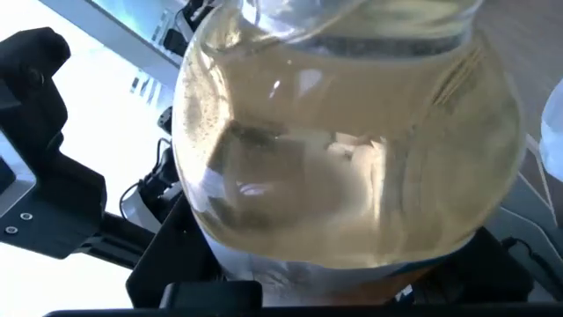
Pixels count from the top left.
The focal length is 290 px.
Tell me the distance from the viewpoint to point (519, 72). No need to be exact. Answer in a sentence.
Point (519, 72) has a depth from the camera of 549 millimetres.
